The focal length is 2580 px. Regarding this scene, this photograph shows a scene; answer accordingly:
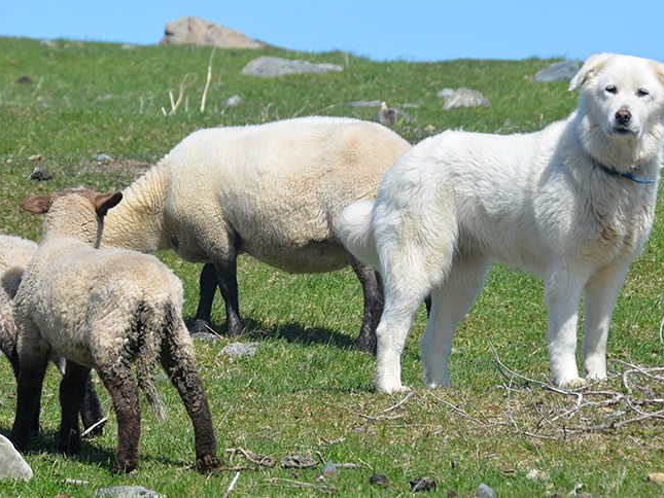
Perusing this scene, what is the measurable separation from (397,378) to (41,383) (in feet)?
12.0

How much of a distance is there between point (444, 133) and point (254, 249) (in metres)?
6.53

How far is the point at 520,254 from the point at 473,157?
30.4 inches

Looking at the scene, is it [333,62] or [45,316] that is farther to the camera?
[333,62]

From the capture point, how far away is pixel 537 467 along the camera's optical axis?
14.6m

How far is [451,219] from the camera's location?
61.1 feet

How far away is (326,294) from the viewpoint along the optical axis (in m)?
27.7

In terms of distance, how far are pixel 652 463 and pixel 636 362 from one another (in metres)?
8.47

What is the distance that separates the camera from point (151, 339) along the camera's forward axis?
14024 millimetres

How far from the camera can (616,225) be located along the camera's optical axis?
1749 cm

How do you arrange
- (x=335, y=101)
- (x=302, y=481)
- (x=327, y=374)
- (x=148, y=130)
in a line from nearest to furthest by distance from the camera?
(x=302, y=481) < (x=327, y=374) < (x=148, y=130) < (x=335, y=101)

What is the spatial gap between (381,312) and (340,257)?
81cm

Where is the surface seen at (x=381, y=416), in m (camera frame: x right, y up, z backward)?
(0.32, -1.08, -16.71)

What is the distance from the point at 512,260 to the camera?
61.8 ft

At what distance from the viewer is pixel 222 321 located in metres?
26.9

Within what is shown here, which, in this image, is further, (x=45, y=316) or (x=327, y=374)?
(x=327, y=374)

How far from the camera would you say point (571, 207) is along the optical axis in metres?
17.6

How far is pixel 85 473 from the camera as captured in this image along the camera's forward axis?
47.4 ft

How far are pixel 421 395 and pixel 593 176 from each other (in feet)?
6.31

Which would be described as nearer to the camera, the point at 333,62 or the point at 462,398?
the point at 462,398

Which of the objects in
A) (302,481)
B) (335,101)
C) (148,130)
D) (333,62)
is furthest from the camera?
(333,62)

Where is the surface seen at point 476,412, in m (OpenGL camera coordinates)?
(0.92, -1.04, -16.50)

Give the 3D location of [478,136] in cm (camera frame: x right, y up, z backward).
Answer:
(107, 83, -1898)
